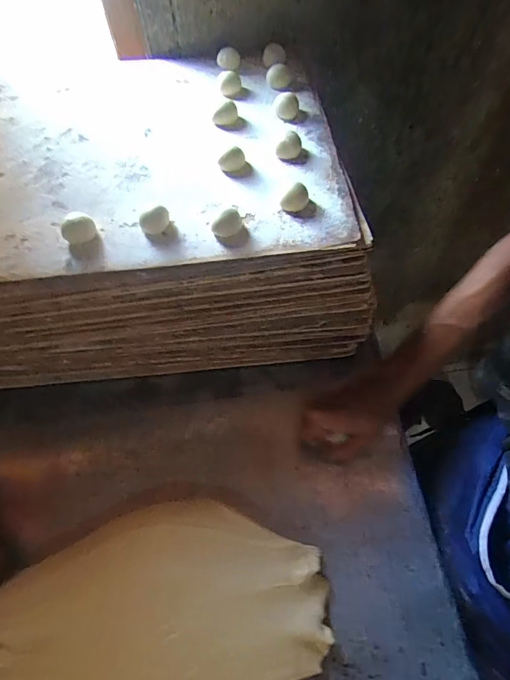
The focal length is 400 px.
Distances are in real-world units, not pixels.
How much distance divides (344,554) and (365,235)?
1.153 feet

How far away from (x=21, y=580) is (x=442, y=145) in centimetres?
100.3

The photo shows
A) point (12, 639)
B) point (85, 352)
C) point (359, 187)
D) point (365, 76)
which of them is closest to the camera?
point (12, 639)

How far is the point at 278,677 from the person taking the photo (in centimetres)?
35.2

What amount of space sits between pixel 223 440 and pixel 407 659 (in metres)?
0.30

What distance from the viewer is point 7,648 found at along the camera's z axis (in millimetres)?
372

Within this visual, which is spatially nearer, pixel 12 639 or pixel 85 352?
pixel 12 639

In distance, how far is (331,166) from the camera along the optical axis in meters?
0.49

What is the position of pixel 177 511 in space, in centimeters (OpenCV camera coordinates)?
(-8.7, 19.3, 43.9)

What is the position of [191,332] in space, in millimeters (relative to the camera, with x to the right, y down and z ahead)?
(-79, -8, 501)

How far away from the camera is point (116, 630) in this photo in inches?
14.55

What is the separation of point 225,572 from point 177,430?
0.18m

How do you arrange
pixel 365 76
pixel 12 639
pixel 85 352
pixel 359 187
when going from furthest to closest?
pixel 359 187, pixel 365 76, pixel 85 352, pixel 12 639

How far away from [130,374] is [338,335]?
0.30 metres

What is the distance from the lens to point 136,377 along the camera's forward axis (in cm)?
56.9

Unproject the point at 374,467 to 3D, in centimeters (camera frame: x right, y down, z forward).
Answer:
(14.7, 15.7, 47.1)

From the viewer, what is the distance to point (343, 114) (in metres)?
0.88

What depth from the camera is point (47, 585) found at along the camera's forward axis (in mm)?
401

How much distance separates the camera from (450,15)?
66.0 centimetres

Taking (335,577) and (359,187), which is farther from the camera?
(359,187)

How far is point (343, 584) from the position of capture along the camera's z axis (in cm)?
41.0

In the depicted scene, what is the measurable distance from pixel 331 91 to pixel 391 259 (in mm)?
459

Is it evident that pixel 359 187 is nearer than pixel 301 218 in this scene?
No
